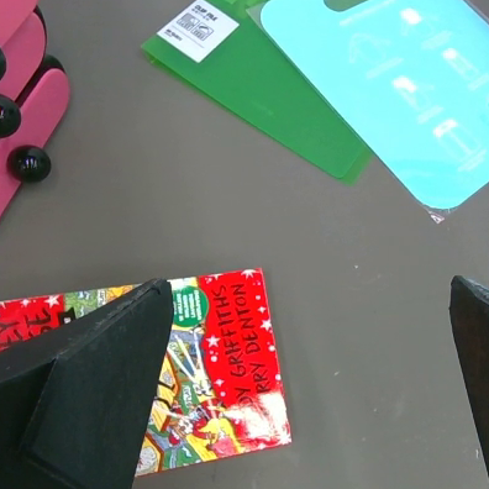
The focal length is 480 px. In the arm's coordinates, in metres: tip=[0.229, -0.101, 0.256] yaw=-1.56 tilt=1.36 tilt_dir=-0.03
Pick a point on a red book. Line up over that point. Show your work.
Red book: at (219, 408)
Spot straight below the gripper: (261, 398)
Offset right in the picture ~ -0.028 m
Offset up in the picture ~ -0.007 m
Picture right, in the arm's axes = (cos(yaw), sin(yaw)) = (cos(-1.56), sin(-1.56)) = (0.011, -1.000)
Picture up, in the arm's axes = (-sin(yaw), cos(yaw)) = (1.000, 0.011)
Move = offset right * picture right + offset up * picture up = -0.028 * (0.011, -1.000) + (-0.007) * (1.000, 0.011) = (-0.007, 0.028) m
Goal = tip + move = (0.229, -0.101) + (-0.007, 0.028) = (0.222, -0.073) m
Length of the move = sqrt((-0.007)**2 + 0.028**2) = 0.029 m
Lined up to begin with (within 0.02 m)? 0.029 >= 0.02, so no
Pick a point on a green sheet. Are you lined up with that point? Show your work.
Green sheet: at (246, 74)
Spot straight below the gripper: (261, 398)
Offset right in the picture ~ -0.029 m
Offset up in the picture ~ 0.312 m
Picture right, in the arm's axes = (cos(yaw), sin(yaw)) = (cos(-1.56), sin(-1.56)) = (0.011, -1.000)
Picture up, in the arm's axes = (-sin(yaw), cos(yaw)) = (1.000, 0.011)
Move = offset right * picture right + offset up * picture up = -0.029 * (0.011, -1.000) + 0.312 * (1.000, 0.011) = (0.312, 0.032) m
Goal = tip + move = (0.229, -0.101) + (0.312, 0.032) = (0.541, -0.069) m
Length of the move = sqrt(0.312**2 + 0.032**2) = 0.314 m
Lined up (within 0.02 m)? 0.314 >= 0.02, so no
